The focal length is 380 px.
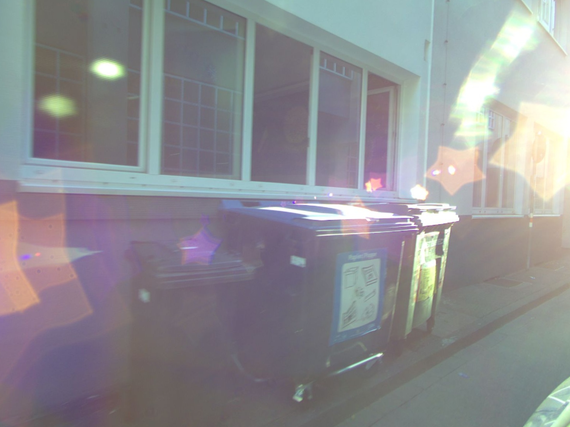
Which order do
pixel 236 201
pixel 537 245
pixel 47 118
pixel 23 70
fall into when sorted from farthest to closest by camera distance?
pixel 537 245, pixel 236 201, pixel 47 118, pixel 23 70

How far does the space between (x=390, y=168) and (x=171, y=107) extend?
328 cm

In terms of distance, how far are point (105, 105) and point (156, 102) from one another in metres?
0.42

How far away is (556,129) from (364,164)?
797 centimetres

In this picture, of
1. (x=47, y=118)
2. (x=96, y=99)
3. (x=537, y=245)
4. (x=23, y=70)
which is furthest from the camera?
(x=537, y=245)

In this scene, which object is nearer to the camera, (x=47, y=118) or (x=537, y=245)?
(x=47, y=118)

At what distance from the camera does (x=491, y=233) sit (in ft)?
23.9

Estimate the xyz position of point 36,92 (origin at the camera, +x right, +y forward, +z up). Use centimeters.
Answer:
(-157, 229, 74)

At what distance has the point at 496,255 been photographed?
296 inches

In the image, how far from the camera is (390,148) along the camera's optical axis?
18.3 ft

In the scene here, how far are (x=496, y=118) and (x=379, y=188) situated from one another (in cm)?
547

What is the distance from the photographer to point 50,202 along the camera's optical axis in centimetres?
212

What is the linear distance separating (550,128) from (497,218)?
4.22 m

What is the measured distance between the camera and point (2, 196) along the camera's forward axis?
1.96 m

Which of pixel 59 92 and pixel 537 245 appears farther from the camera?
pixel 537 245

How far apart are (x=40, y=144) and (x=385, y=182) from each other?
451cm

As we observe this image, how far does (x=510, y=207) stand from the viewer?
27.5ft

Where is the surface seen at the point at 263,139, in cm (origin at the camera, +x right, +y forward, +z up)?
(-43, 752, 140)

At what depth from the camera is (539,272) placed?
27.5 feet

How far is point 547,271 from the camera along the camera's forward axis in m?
8.56

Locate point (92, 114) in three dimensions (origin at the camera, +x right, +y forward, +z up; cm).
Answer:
(-133, 255, 66)

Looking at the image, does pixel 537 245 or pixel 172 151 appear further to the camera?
pixel 537 245

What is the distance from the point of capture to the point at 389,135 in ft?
18.0
